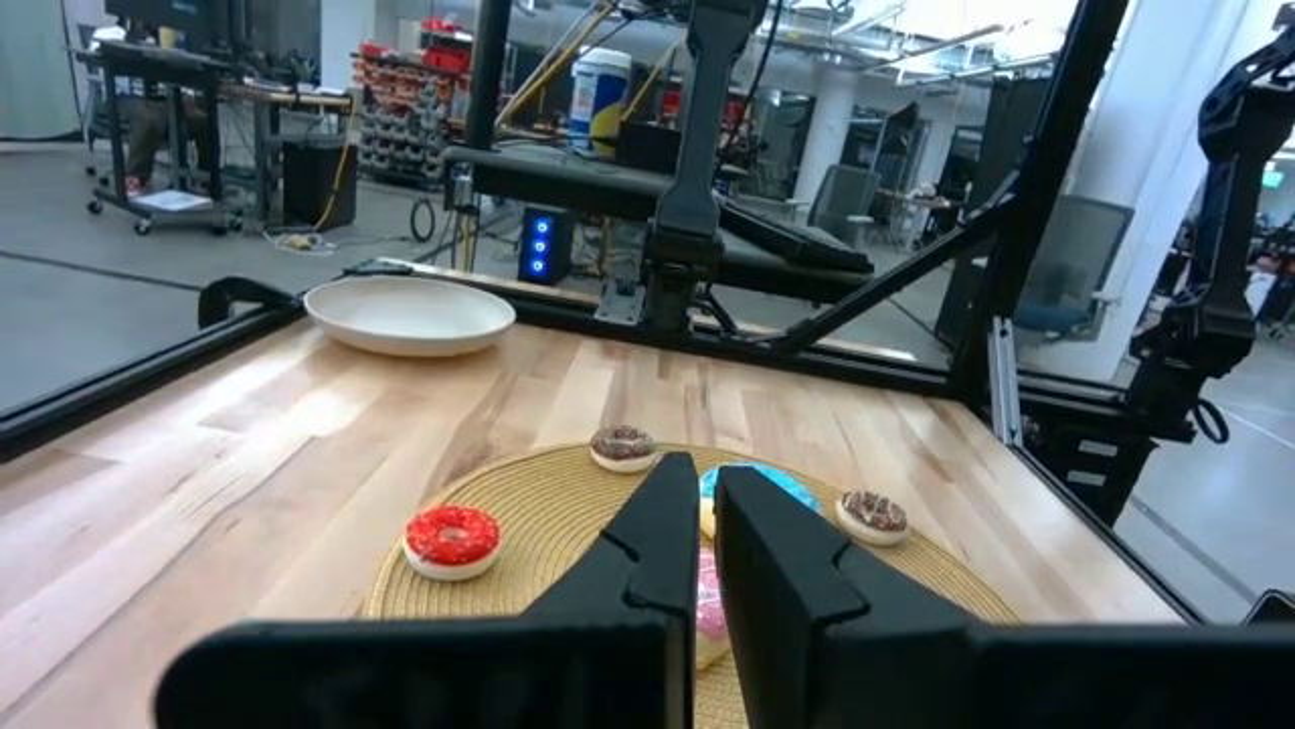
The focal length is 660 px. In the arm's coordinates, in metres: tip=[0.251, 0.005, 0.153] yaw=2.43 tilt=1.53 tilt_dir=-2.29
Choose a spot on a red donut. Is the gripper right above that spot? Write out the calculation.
Red donut: at (452, 533)
Spot straight below the gripper: below the image
Offset right in the image ~ -0.086 m
Offset up in the image ~ 0.182 m
Image right, in the arm's axes = (cos(yaw), sin(yaw)) = (cos(2.43), sin(2.43)) = (-0.757, 0.653)
Image up, in the arm's axes = (-sin(yaw), cos(yaw)) = (-0.653, -0.757)
Move = offset right * image right + offset up * image up = -0.086 * (-0.757, 0.653) + 0.182 * (-0.653, -0.757) = (-0.054, -0.194) m
Goal = tip + move = (0.251, 0.005) + (-0.054, -0.194) = (0.197, -0.189) m
Length of the move = sqrt((-0.054)**2 + (-0.194)**2) = 0.201 m
Lined up (within 0.02 m)? 0.201 >= 0.02, so no
